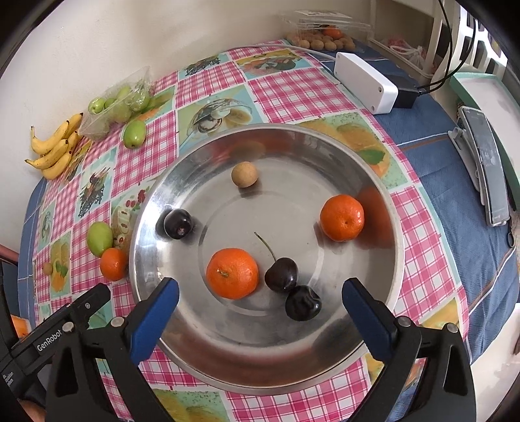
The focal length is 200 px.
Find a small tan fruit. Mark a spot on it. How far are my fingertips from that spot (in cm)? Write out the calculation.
Where the fingertips would meet: pixel (260, 278), depth ≈ 12.9 cm
Small tan fruit: pixel (244, 174), depth ≈ 17.8 cm
Forward = object depth − fingertip depth = 17.8 − 12.9 = 4.9 cm
Right of the fingertips ≈ -1.4 cm
Down from the fingertips ≈ -8.0 cm
Distance = √(forward² + right² + down²) = √(4.9² + (-1.4)² + (-8.0)²) = 9.5 cm
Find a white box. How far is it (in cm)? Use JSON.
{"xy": [366, 83], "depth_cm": 18.4}
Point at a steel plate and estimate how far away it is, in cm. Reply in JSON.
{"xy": [374, 182], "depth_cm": 14.0}
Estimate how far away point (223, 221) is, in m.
0.19
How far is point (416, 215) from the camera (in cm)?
15.4
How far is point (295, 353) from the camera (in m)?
0.13
